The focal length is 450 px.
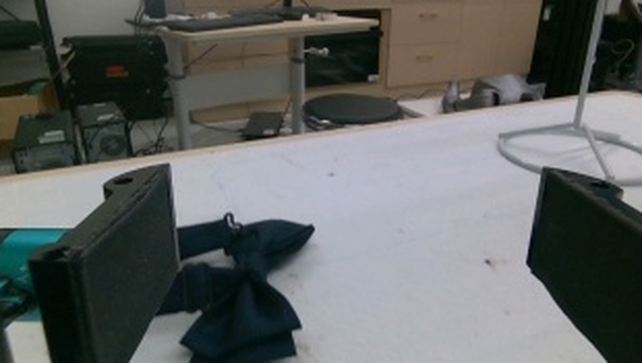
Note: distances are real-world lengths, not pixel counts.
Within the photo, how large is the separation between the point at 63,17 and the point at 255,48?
3.941 ft

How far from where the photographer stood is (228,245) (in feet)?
0.817

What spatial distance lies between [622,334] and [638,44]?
4.289 m

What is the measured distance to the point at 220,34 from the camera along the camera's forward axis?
1.330 m

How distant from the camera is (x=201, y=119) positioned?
264.3 cm

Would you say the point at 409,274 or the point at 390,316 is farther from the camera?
the point at 409,274

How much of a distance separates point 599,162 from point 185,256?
343mm

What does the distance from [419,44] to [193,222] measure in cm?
310.1

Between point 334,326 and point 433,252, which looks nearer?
point 334,326

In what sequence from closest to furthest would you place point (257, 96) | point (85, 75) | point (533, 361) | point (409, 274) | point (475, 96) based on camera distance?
1. point (533, 361)
2. point (409, 274)
3. point (257, 96)
4. point (85, 75)
5. point (475, 96)

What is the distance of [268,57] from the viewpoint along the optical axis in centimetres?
261.4

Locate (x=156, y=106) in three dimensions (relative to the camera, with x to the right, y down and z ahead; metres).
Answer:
(-0.968, -0.438, 2.588)

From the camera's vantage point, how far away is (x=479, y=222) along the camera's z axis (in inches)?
12.08

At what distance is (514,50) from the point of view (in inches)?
143.19

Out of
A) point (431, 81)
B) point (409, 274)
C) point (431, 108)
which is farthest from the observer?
point (431, 81)

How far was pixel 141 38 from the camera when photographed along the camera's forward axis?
2.438 meters

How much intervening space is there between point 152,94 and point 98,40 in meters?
0.394

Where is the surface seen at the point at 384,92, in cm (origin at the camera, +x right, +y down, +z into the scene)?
(44.0, -62.5, 314.4)

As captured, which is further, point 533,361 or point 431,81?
point 431,81

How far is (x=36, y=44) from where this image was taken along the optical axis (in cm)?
241.9

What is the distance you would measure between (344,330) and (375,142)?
269 millimetres

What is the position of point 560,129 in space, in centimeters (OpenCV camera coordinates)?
(25.2, -5.5, 47.8)

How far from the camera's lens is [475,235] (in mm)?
292
